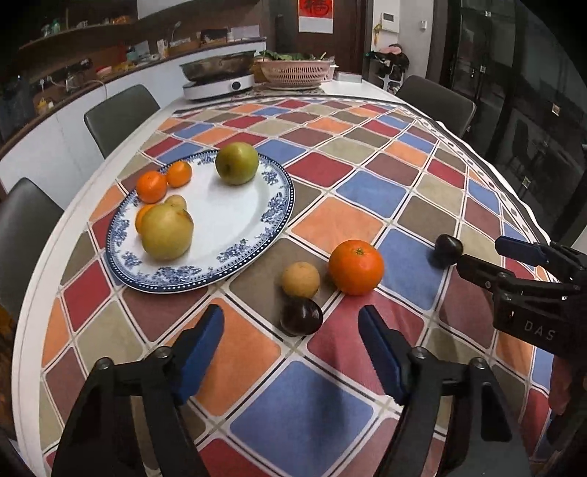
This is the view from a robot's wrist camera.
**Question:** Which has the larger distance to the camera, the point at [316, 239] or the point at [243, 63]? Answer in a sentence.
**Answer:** Of the pair the point at [316, 239] and the point at [243, 63], the one farther out is the point at [243, 63].

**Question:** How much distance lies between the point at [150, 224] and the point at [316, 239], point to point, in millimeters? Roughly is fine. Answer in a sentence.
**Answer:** Measured point to point, the point at [150, 224] and the point at [316, 239] are 141 millimeters apart.

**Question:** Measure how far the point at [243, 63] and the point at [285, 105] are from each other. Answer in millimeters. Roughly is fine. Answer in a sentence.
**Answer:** Going straight from the point at [243, 63] to the point at [285, 105] covers 268 millimeters.

